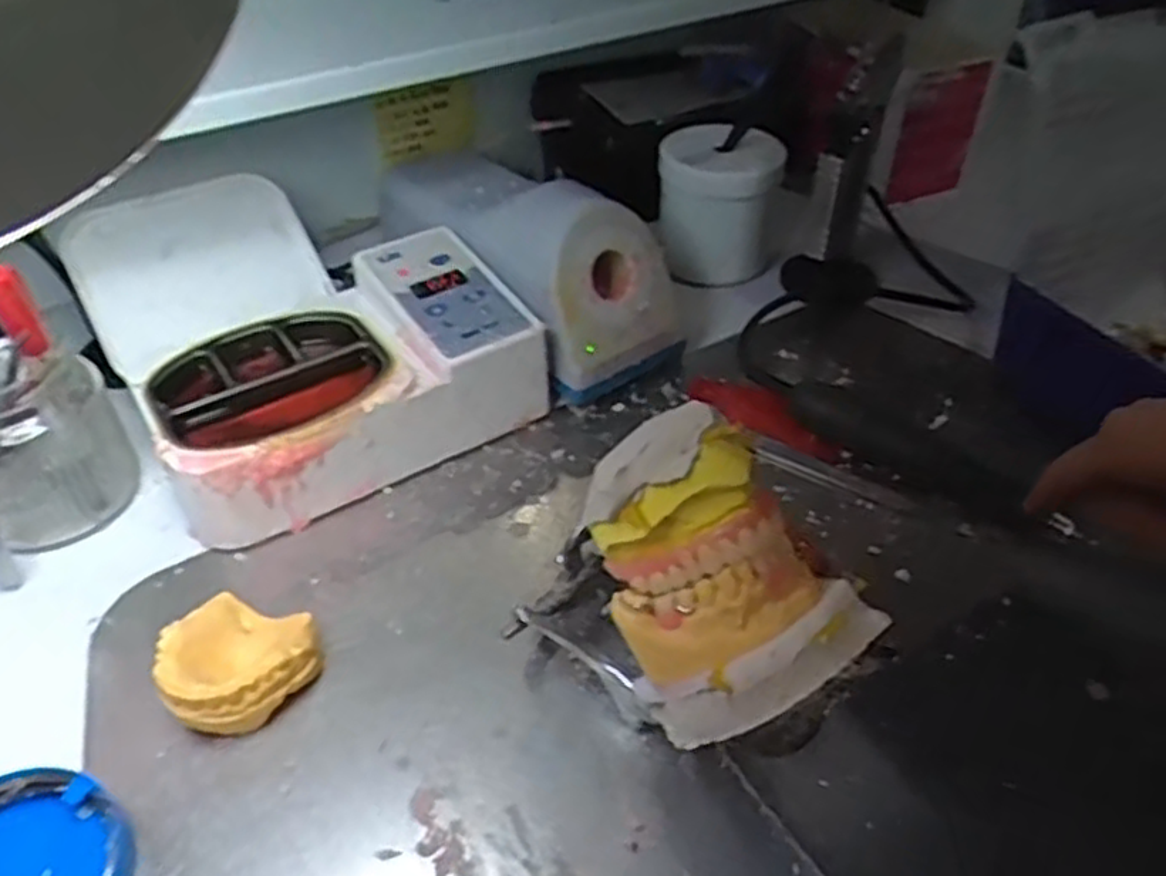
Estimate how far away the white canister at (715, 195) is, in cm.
56.9
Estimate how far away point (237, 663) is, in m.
0.340
